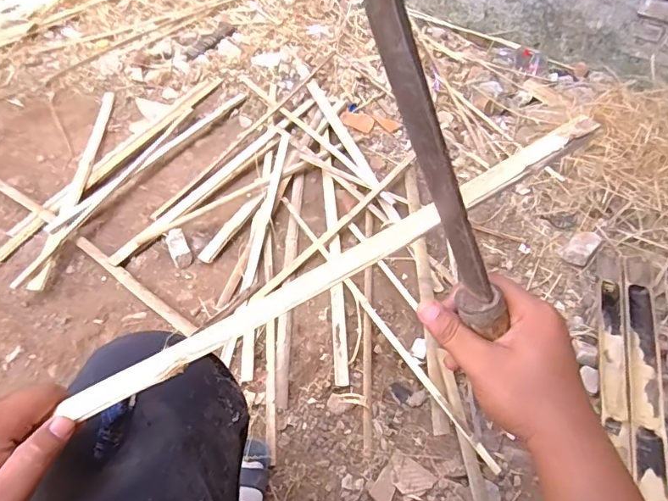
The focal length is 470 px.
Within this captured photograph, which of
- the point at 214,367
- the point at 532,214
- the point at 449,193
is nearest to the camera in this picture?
the point at 449,193

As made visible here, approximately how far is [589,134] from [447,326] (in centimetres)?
17.4

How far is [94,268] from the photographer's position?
1068 millimetres

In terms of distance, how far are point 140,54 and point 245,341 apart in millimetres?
1185

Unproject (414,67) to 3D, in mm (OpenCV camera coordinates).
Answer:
(41, -91, 239)

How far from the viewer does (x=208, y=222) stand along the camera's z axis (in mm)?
1159

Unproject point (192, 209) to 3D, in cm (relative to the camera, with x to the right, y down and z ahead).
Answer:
(-34.8, -10.0, 118.5)

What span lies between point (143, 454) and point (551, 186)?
1.269 metres

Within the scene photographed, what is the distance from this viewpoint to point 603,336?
3.264 feet

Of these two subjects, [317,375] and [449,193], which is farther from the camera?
[317,375]

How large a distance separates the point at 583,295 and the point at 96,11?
1.937 m

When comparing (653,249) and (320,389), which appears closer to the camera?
(320,389)

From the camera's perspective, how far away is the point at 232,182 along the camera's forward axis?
126.2cm

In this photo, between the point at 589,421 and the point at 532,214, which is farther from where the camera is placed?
the point at 532,214

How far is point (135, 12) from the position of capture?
185.9 centimetres

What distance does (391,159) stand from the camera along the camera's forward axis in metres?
1.408

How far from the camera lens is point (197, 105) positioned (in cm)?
148.4

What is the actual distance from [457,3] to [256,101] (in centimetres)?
99.3

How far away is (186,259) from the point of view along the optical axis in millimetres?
1081

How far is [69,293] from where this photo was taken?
1015mm

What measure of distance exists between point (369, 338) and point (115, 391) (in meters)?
0.690

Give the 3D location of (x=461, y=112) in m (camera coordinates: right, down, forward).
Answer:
(0.409, -0.441, 1.523)

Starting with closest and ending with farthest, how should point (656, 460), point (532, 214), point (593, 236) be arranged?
point (656, 460) → point (593, 236) → point (532, 214)
